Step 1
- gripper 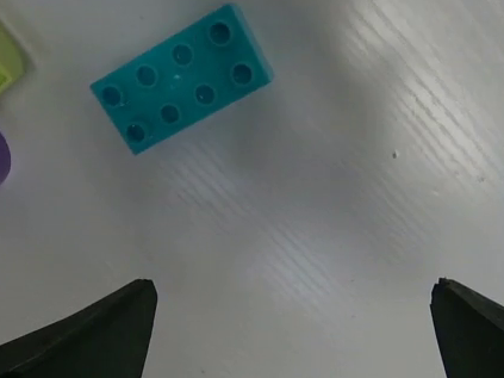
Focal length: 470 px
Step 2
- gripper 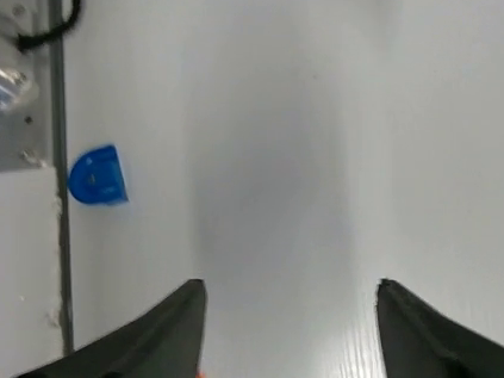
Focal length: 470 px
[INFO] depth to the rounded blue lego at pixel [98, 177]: 0.365 m.
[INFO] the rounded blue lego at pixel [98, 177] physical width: 0.043 m.
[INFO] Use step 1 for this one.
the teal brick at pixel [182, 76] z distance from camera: 0.173 m.
